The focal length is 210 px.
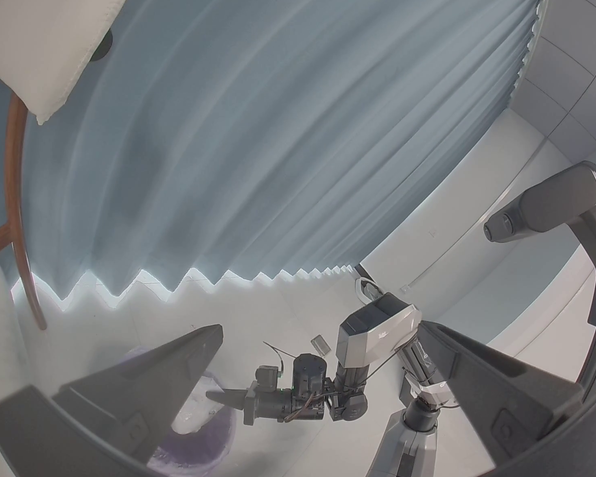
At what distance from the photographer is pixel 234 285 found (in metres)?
1.05

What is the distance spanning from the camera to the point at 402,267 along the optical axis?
2194 mm

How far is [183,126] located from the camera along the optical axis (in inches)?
13.38

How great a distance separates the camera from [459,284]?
6.196 feet

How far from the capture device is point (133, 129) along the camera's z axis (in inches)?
14.02

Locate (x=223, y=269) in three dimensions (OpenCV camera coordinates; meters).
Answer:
(-0.321, 0.136, 0.888)

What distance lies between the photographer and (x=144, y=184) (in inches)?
15.72

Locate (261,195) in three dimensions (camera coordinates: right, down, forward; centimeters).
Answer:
(-13.2, -15.0, 73.8)

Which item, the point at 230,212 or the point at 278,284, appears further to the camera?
the point at 278,284

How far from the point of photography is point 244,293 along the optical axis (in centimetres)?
106.1

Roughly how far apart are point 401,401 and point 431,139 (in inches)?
69.31

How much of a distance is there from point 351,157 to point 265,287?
835mm

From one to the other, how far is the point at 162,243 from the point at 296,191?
19.44 inches

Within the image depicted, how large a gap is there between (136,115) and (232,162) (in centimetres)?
26.0

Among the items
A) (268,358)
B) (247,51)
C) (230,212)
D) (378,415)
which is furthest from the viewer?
(378,415)

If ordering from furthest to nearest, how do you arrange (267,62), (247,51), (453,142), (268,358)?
(453,142) → (268,358) → (267,62) → (247,51)

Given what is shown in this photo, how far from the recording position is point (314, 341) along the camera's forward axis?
112.9 cm

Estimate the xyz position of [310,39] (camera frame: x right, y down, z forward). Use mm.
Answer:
(22, -464, 370)

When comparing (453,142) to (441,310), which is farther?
(441,310)

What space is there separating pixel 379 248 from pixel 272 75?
220.2 cm

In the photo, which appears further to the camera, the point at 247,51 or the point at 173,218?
the point at 173,218

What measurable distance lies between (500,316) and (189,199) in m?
2.45

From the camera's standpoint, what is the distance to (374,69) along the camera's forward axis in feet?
1.68
